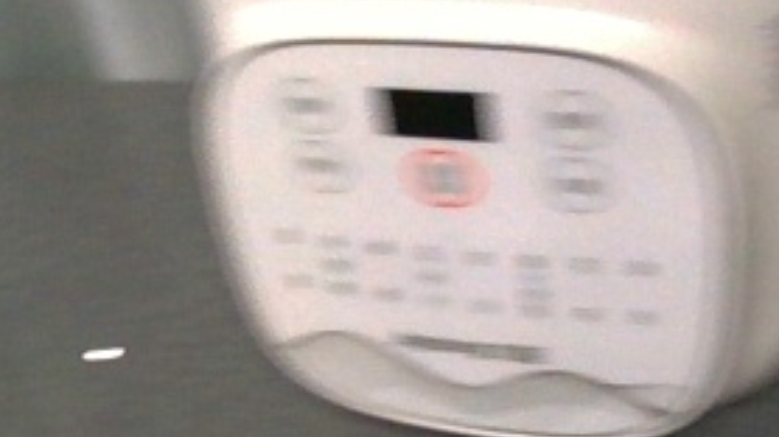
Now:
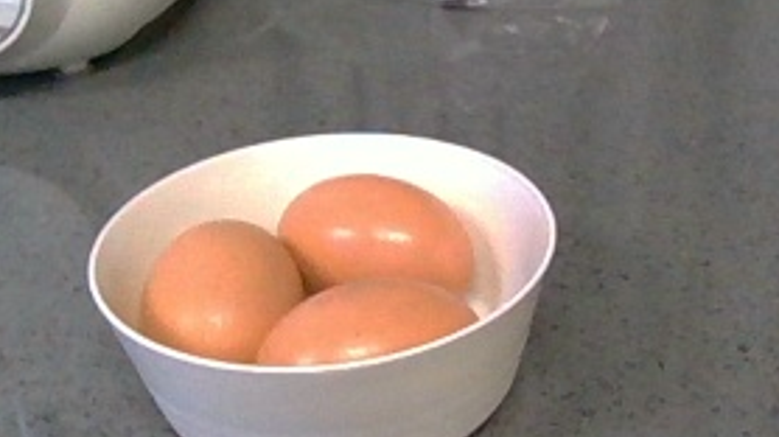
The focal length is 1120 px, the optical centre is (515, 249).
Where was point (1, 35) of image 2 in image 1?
[657, 417]
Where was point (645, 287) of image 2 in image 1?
out of view
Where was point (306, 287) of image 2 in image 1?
out of view
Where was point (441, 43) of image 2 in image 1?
out of view
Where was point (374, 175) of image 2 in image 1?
out of view
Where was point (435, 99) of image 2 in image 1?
out of view
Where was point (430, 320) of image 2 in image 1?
out of view
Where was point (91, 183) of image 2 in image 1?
out of view
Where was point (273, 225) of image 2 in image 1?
out of view
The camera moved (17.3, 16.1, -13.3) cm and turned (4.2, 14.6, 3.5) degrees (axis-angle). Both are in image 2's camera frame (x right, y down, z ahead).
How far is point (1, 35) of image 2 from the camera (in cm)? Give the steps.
Match in image 1: (657, 417)
Lens distortion: small
With the camera's turn undone = (657, 417) rotated by (-4.2, -14.6, -3.5) degrees = (383, 502)
Shift in y = 502 - 35 = 467 px
Pixels from centre = 502 - 249 = 253 px
Depth = (focal length × move down - pixels from centre × move ahead) / shift = (1120 × 16.1 - 253 × (-13.3)) / 467 = (18032 - (-3364.9)) / 467 = 21396.9 / 467 = 45.8 cm
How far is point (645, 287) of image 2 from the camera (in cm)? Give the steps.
Match in image 1: out of view, so can't triangulate
Depth ≈ 35.3 cm
